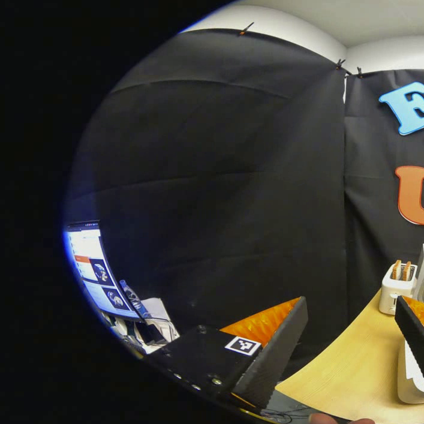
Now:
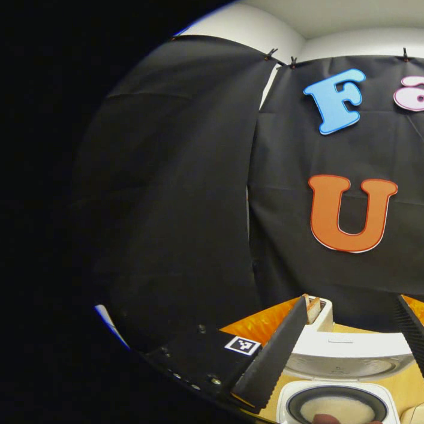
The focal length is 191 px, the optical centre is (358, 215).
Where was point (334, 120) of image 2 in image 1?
[410, 124]
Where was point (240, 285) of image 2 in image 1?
[332, 260]
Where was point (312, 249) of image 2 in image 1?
[398, 225]
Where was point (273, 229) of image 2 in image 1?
[365, 210]
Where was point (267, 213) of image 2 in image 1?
[360, 197]
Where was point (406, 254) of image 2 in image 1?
out of view
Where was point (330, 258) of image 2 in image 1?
[413, 231]
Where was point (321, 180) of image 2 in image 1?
[405, 170]
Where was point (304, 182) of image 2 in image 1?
[391, 171]
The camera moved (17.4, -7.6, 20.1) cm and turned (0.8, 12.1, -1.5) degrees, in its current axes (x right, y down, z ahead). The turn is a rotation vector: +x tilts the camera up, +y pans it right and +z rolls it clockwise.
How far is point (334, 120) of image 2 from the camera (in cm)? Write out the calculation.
Match in image 1: (410, 124)
Lens distortion: too large to triangulate
Estimated depth ≈ 63.1 cm
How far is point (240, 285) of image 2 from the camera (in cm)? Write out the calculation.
Match in image 1: (332, 260)
Lens distortion: too large to triangulate
Estimated depth ≈ 62.8 cm
